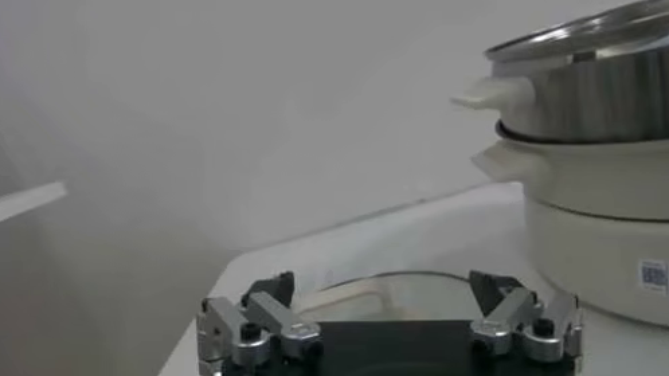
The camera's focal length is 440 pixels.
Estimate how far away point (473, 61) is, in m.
0.673
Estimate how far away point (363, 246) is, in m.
0.624
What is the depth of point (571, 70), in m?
0.289
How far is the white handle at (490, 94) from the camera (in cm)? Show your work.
Real size ~ 5.7 cm
Endpoints: (464, 93), (534, 96)
Size in the image = sqrt((534 - 464)**2 + (96 - 93)**2) = 70 px
Depth = focal length * real size / size in the image = 440 * 5.7 / 70 = 35.8 cm
